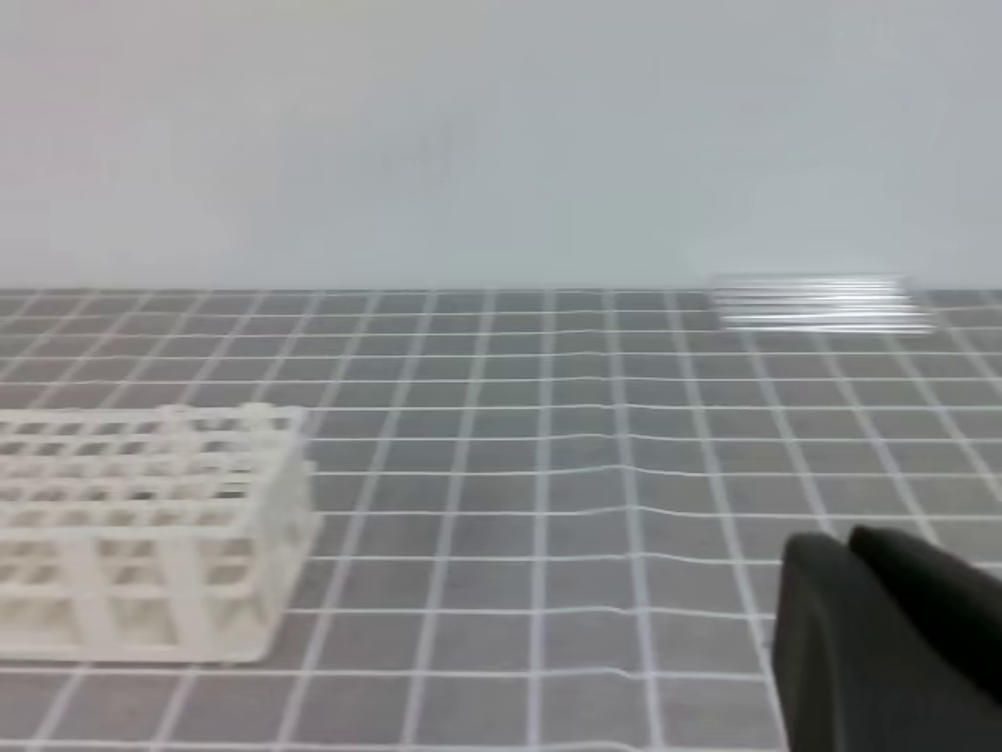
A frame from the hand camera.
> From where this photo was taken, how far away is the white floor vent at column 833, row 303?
Roughly 704 mm
